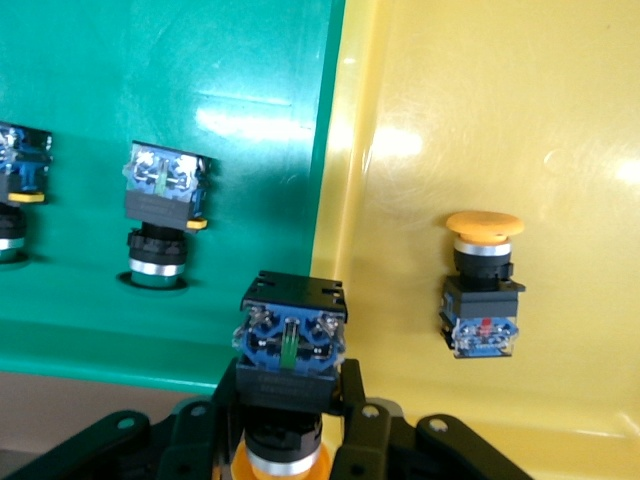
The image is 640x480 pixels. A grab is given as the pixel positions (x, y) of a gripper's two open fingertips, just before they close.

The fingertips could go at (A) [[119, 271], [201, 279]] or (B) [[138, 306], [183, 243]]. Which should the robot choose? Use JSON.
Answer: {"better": "A", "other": "finger_hits_object"}

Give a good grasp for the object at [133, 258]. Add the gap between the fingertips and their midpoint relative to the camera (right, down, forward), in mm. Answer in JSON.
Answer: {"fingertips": [[121, 209], [228, 230]], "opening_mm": 61, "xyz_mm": [-83, -12, 218]}

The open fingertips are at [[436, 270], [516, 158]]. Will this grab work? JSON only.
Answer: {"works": false, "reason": "slips"}

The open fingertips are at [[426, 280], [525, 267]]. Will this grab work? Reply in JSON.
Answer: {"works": true}

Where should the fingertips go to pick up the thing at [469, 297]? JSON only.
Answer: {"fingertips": [[424, 281], [528, 277]]}

